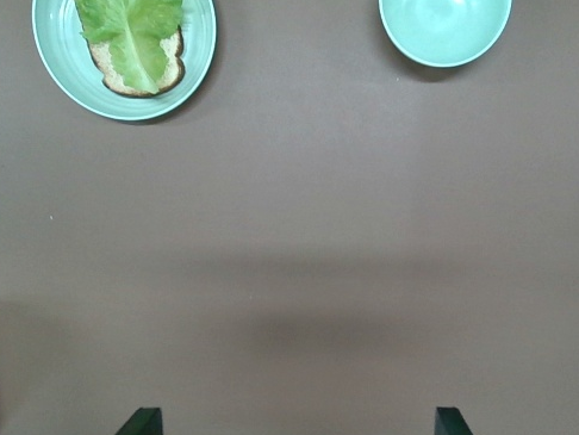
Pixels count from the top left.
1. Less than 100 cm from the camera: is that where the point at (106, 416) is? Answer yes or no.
yes
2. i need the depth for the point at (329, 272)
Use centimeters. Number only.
56.1
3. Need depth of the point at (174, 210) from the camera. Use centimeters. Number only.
57.1
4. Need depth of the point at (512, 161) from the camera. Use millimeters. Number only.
527
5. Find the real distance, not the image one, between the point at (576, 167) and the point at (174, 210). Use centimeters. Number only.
48.2
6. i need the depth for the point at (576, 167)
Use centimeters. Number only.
52.1
